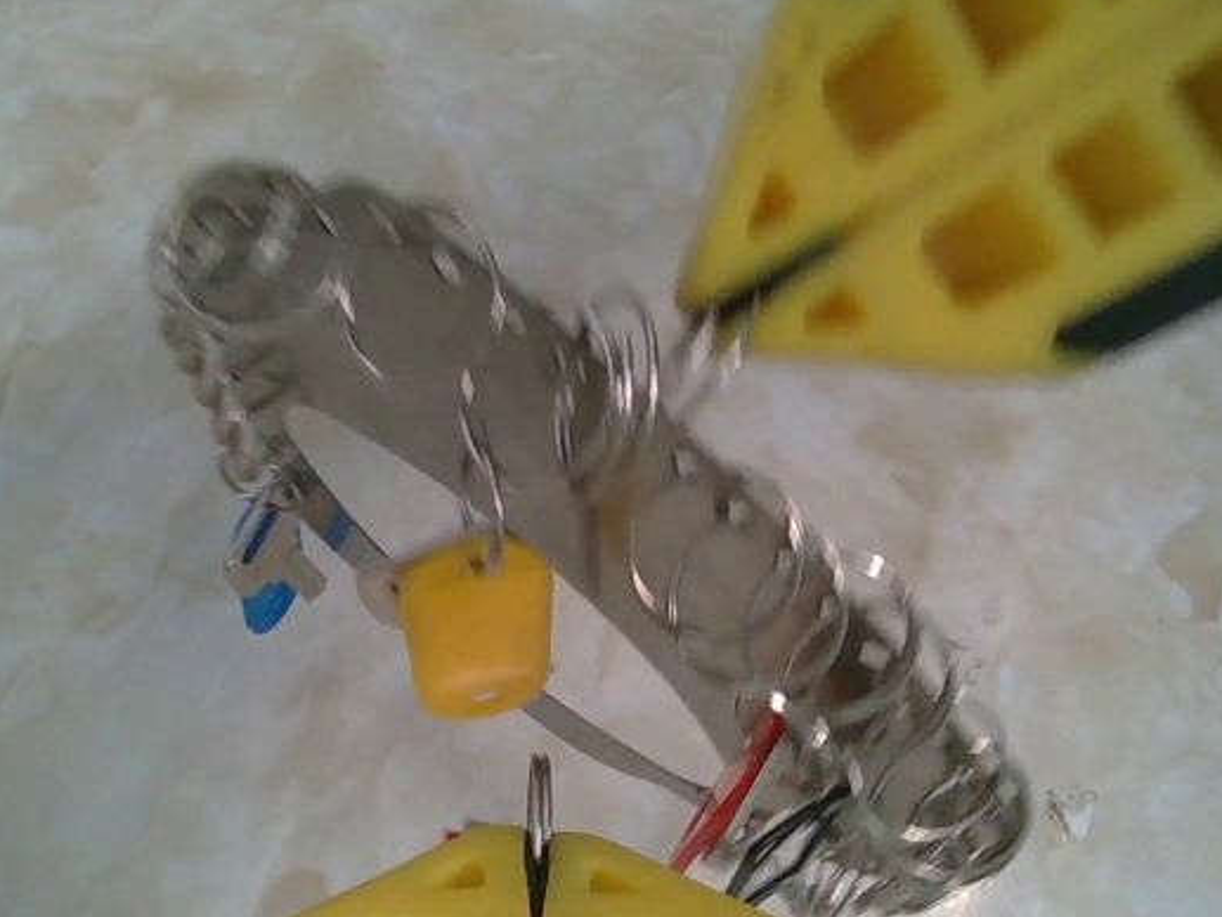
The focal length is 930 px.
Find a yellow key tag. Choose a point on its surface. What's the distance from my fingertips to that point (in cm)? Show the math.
Where the fingertips would meet: at (538, 885), depth ≈ 9.4 cm
Yellow key tag: at (476, 603), depth ≈ 13.8 cm
Forward = object depth - fingertip depth = 13.8 - 9.4 = 4.4 cm
Right of the fingertips ≈ -0.9 cm
Down from the fingertips ≈ -2.6 cm
Straight-line distance = √(forward² + right² + down²) = √(4.4² + (-0.9)² + (-2.6)²) = 5.2 cm
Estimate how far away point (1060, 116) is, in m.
0.09
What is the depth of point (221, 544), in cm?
27.2
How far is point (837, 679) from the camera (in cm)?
12.3
